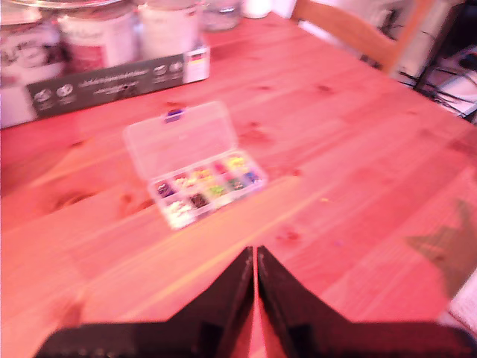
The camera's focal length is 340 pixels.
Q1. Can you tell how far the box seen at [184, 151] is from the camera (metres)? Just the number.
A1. 0.424

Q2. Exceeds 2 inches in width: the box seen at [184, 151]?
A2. yes

